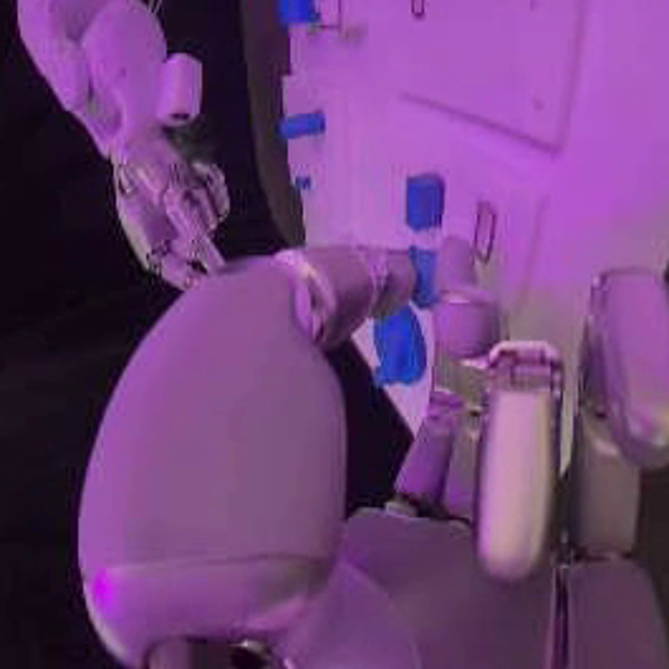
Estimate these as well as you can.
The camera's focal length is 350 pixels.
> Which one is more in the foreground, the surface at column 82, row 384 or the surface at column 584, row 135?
The surface at column 584, row 135.
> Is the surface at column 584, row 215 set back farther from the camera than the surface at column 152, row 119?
No.
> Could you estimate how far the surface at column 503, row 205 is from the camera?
13.1 centimeters.
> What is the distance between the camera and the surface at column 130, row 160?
25.0 centimeters.
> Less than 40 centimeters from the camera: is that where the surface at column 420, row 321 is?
Yes.
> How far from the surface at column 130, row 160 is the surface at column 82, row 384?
74.1 centimeters.
